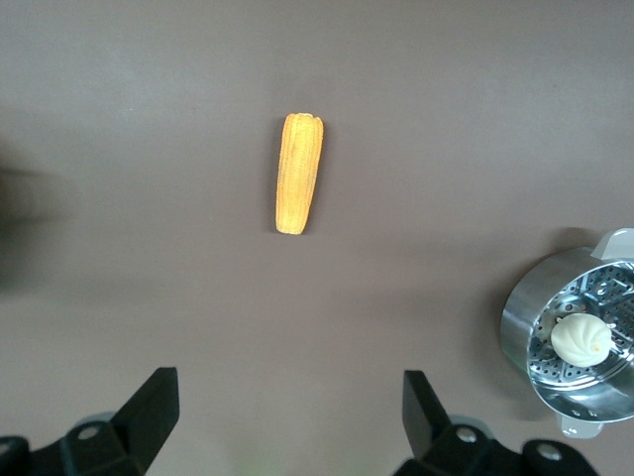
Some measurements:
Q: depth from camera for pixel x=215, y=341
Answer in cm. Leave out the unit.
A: 57.5
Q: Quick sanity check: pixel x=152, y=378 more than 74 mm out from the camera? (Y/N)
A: Y
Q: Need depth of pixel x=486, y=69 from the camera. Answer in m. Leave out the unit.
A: 0.499
